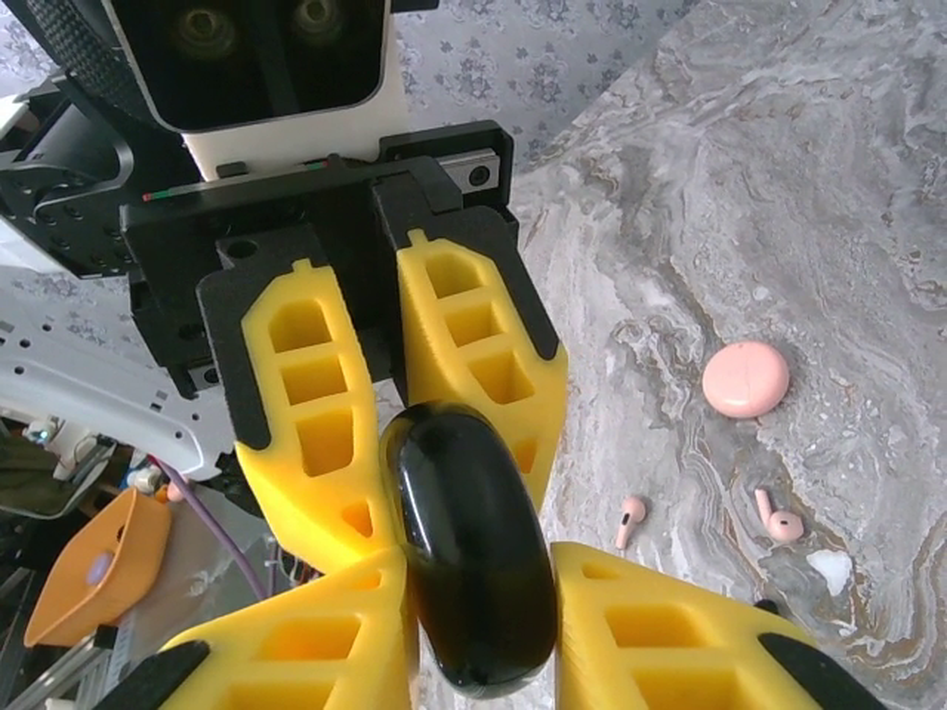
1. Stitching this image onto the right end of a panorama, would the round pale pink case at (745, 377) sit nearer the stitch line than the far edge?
no
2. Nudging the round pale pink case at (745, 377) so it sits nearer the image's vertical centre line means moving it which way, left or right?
left
